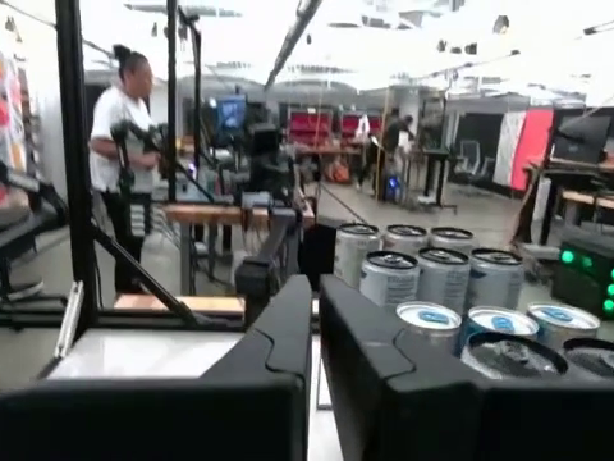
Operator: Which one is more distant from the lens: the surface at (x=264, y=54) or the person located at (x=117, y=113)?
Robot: The surface at (x=264, y=54) sits farther back.
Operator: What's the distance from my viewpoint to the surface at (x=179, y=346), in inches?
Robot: Estimated at 32 in.
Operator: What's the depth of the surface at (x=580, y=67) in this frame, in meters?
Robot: Looks like 4.94 m.
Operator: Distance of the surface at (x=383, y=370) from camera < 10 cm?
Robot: yep
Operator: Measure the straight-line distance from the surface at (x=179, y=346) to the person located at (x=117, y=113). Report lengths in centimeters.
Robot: Around 177 cm, point to point.
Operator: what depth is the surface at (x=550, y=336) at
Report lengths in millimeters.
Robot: I'd say 355 mm.
